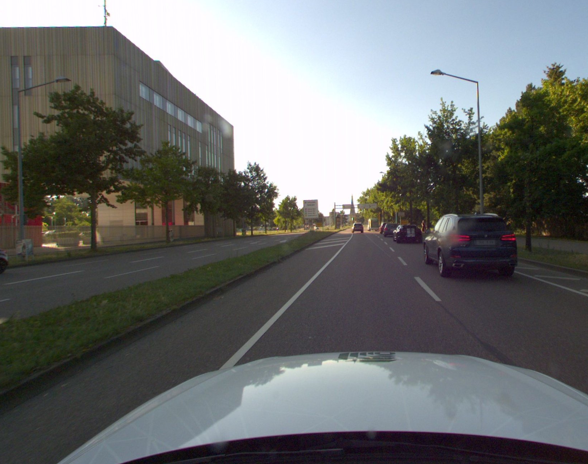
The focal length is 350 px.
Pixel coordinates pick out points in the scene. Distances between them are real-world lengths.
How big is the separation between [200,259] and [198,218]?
46729 mm

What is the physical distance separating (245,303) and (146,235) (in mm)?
43432

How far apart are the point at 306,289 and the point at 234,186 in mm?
49585

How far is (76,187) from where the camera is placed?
984 inches

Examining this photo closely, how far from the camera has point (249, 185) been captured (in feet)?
191

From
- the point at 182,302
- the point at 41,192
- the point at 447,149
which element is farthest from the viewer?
the point at 41,192

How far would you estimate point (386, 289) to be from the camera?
25.3ft

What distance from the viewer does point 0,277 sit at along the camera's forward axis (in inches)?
611

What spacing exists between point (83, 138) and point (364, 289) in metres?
24.1

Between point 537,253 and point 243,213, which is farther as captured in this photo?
point 243,213

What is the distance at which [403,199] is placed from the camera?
162 feet

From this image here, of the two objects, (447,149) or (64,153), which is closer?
(447,149)

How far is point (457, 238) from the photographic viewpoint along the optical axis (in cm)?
794

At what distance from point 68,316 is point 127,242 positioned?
40426mm

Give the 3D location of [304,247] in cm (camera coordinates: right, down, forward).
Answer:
(80, 90, 2103)

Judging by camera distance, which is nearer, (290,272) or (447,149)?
(290,272)

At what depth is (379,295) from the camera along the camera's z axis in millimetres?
7121

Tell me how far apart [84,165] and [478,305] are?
26850mm

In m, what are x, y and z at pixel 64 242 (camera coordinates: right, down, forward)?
(-19.28, 0.79, 35.10)

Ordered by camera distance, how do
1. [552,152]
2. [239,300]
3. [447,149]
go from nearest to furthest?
[239,300] < [552,152] < [447,149]

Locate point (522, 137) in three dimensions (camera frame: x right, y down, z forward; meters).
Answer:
(9.80, -4.00, 13.26)

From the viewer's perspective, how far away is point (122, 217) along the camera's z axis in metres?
65.5

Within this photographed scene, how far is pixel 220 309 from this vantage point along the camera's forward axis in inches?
264
